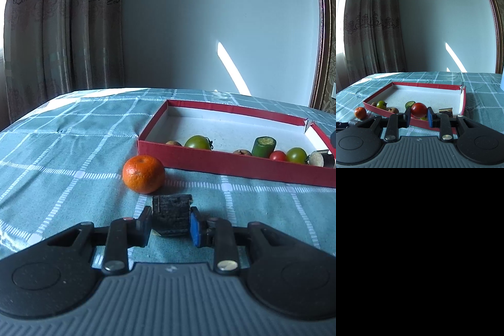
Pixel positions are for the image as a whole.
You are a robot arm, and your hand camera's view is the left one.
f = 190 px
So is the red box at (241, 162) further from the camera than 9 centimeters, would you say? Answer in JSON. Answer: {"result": true}
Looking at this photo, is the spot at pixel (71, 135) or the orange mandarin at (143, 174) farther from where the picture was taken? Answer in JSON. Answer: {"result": "spot at pixel (71, 135)"}
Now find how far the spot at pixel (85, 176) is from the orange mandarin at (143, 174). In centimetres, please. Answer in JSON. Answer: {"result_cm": 8.7}
